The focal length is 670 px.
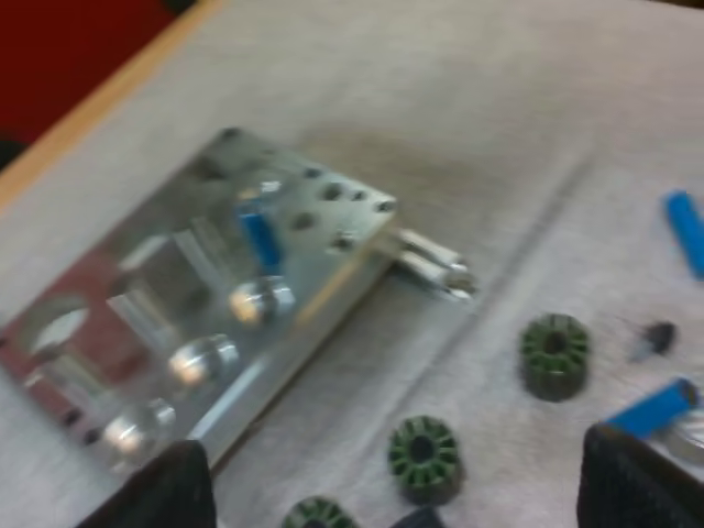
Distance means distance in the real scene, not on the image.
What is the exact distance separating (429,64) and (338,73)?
87 millimetres

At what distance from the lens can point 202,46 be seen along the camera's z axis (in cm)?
71.3

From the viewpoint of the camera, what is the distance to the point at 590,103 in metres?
0.536

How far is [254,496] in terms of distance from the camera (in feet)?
1.345

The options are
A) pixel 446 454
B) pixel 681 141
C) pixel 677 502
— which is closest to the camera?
pixel 677 502

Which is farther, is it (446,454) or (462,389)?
(462,389)

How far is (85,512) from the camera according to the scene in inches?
16.94

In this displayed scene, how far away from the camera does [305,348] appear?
1.410 ft

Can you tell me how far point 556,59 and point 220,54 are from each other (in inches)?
13.31

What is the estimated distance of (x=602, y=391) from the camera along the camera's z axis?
39.8 centimetres

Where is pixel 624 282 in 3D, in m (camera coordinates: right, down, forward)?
(0.168, 0.004, 0.437)

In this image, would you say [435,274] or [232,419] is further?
[435,274]

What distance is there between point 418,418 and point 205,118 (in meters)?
0.396

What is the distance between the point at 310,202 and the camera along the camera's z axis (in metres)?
0.466

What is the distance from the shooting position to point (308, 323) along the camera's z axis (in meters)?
0.421

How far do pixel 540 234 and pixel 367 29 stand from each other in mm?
311

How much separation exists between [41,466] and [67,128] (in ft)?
1.222

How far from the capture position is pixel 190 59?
0.704 metres

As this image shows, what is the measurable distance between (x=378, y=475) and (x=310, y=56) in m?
0.427

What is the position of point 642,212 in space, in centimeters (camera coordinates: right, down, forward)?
(19.1, -4.4, 46.5)

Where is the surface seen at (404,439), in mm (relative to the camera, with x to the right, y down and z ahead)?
(21, 90, 369)

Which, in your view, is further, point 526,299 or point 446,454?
point 526,299

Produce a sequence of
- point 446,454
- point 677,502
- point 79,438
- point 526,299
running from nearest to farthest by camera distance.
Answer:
point 677,502 < point 446,454 < point 79,438 < point 526,299
